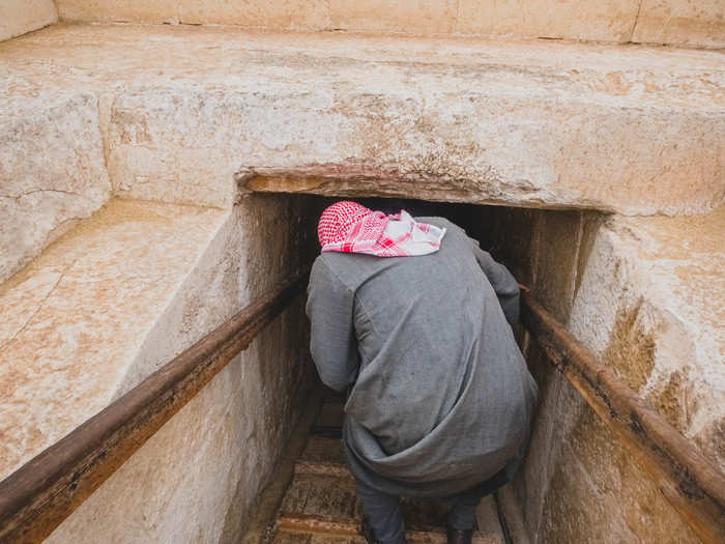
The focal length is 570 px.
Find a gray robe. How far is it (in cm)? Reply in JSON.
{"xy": [423, 363], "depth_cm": 128.9}
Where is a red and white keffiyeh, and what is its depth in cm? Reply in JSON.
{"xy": [375, 232], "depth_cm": 136.5}
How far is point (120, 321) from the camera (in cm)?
109.7
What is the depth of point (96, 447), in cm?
91.3
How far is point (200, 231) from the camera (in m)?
1.362
